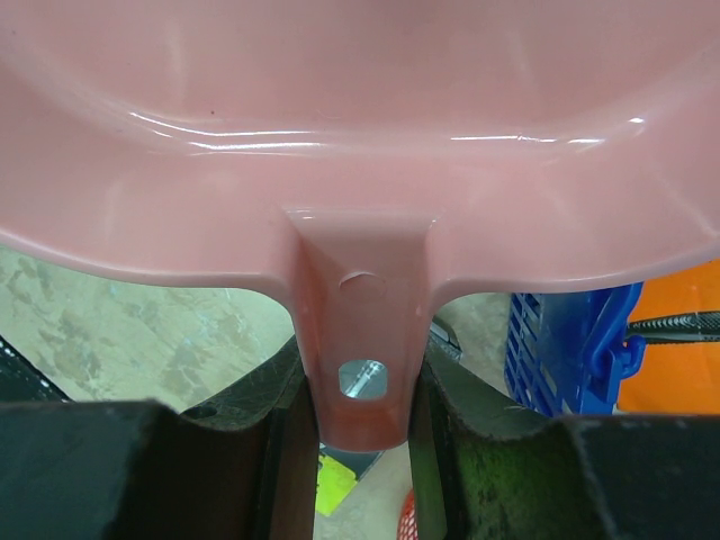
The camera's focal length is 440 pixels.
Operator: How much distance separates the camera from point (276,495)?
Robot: 6.5 centimeters.
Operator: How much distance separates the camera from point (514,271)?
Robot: 7.7 centimeters.
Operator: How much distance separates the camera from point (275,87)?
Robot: 8.1 centimeters.
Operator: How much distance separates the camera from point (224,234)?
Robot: 7.8 centimeters.
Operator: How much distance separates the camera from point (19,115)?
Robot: 7.6 centimeters.
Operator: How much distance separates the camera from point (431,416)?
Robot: 8.8 centimeters.
